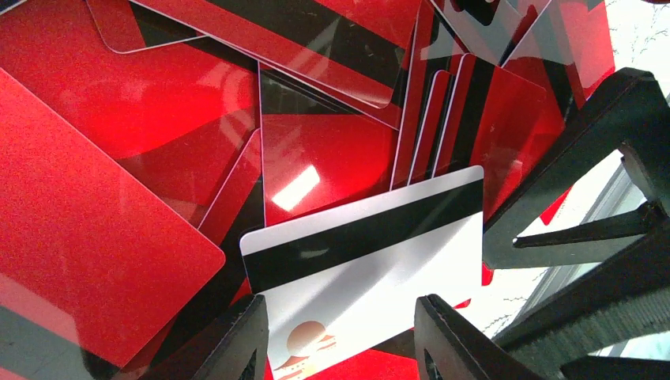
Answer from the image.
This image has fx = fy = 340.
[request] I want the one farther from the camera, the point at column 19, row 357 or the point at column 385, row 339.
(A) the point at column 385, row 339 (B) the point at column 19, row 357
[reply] (A) the point at column 385, row 339
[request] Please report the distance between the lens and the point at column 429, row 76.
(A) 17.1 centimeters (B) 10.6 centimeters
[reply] (B) 10.6 centimeters
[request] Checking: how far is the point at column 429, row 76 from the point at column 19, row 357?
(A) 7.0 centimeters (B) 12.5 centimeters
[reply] (B) 12.5 centimeters
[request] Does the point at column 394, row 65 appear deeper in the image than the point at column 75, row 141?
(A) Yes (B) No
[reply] (A) Yes
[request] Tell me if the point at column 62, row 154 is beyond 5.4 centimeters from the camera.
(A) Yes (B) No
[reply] (A) Yes
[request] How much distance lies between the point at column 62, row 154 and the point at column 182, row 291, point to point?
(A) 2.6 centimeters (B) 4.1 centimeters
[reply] (B) 4.1 centimeters
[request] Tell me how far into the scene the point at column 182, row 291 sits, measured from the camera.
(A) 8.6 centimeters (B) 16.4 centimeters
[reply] (A) 8.6 centimeters
